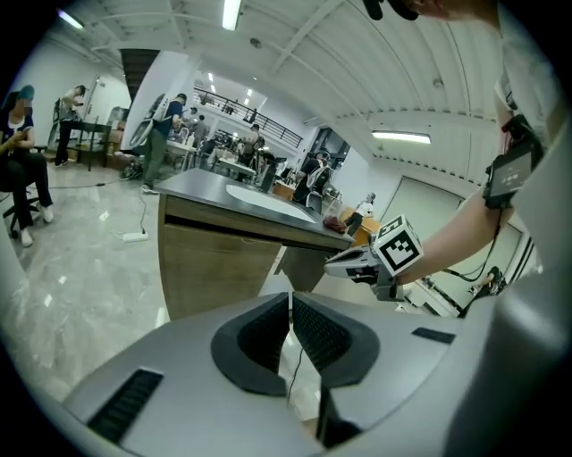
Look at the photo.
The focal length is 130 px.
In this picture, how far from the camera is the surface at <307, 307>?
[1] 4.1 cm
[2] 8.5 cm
2

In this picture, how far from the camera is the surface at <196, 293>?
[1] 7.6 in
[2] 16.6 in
2

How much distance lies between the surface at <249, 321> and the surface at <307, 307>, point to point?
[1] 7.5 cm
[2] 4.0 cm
2

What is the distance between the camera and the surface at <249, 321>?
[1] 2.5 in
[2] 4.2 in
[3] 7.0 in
1

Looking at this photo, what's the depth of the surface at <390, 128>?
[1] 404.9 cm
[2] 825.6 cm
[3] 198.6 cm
3

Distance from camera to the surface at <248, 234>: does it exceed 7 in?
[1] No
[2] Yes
2

